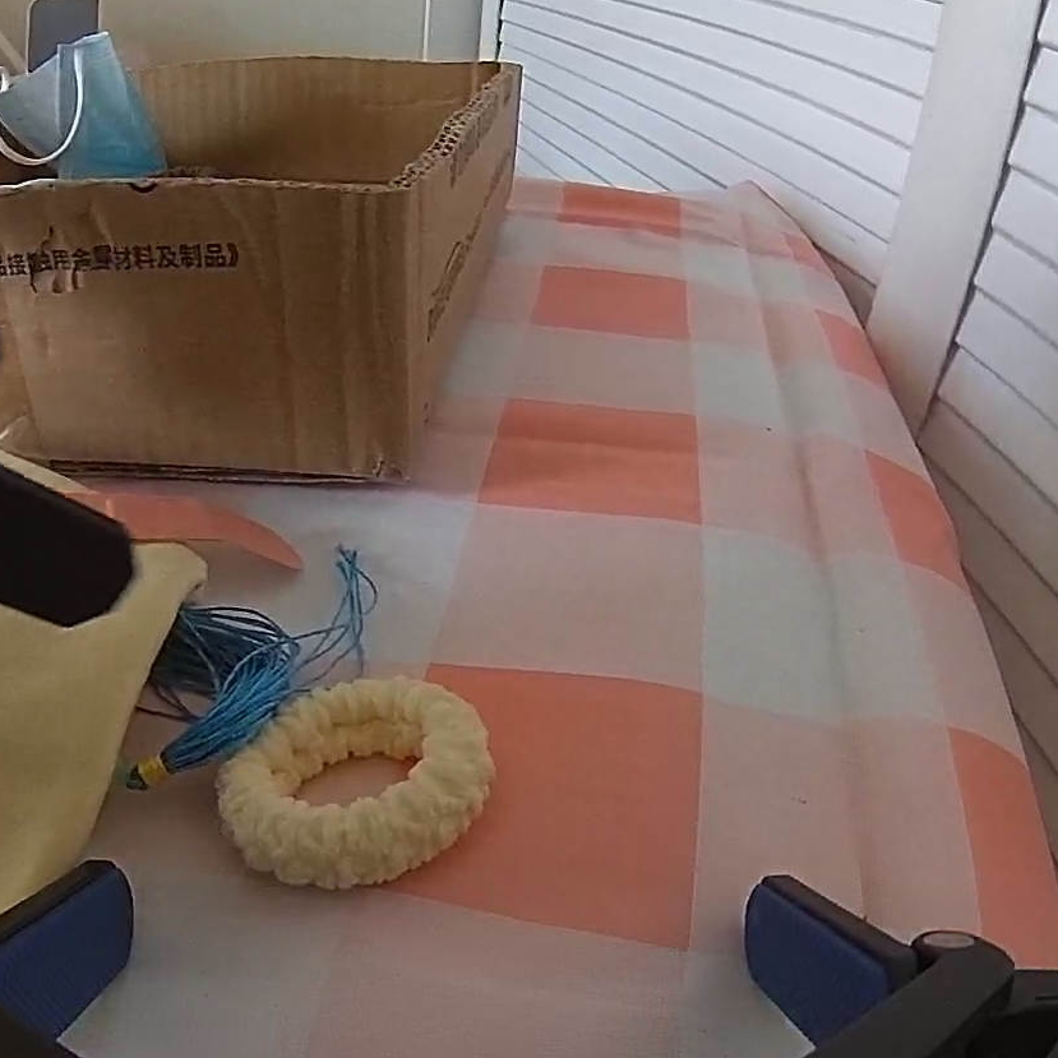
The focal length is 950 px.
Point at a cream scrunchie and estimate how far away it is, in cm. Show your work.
Location: (335, 845)
Opposite edges: (223, 821), (487, 749)
Size in pixels = sqrt((487 - 223)^2 + (821 - 749)^2) = 274 px
Physical size: about 4.5 cm
Depth = focal length * physical size / size in pixels = 950 * 4.5 / 274 = 15.6 cm
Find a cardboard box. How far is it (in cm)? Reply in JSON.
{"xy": [264, 315], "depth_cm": 19.5}
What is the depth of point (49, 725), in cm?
14.9
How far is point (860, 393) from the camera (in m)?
0.284
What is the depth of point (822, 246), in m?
0.431
